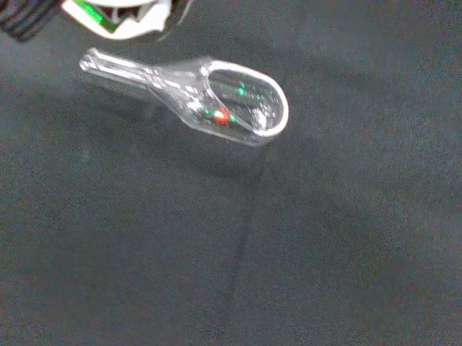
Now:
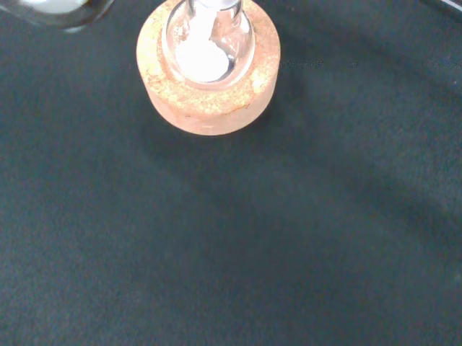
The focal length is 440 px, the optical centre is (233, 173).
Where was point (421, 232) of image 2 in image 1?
[38, 126]
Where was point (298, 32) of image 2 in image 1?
out of view
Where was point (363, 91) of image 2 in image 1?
out of view
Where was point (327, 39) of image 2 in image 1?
out of view
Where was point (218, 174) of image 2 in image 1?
out of view
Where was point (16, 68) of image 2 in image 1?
out of view
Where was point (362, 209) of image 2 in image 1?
out of view
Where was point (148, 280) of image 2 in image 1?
out of view
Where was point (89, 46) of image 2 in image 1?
out of view
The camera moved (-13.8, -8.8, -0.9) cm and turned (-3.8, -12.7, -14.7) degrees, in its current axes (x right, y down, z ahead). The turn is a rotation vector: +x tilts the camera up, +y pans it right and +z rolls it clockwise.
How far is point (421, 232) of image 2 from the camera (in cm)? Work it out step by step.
In image 1: (38, 126)
Lens distortion: small
Corrected for the turn = (38, 126) rotated by (3.8, 12.7, 14.7) degrees = (164, 67)
Disparity in x = 164 - 421 = -257 px
Pixels from centre = 164 - 233 = -69 px
Depth = (focal length · move right - pixels from centre · move ahead) / disparity = (440 · (-13.8) - (-69) · (-0.9)) / (-257) = (-6072 - 62.1) / (-257) = -6134.1 / (-257) = 23.9 cm
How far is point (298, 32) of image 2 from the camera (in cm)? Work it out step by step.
In image 1: out of view, so can't triangulate
Depth ≈ 27.9 cm
